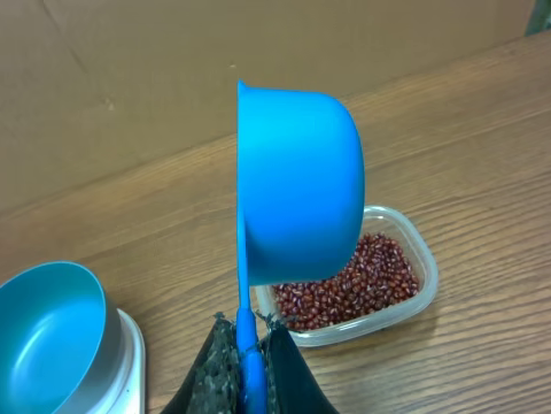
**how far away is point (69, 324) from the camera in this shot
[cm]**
40.3

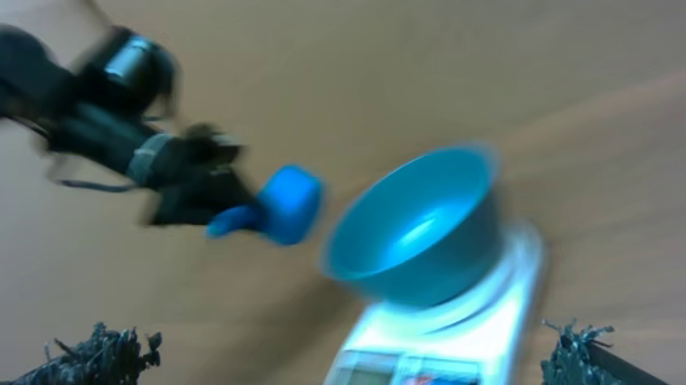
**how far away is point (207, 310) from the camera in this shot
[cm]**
75.9

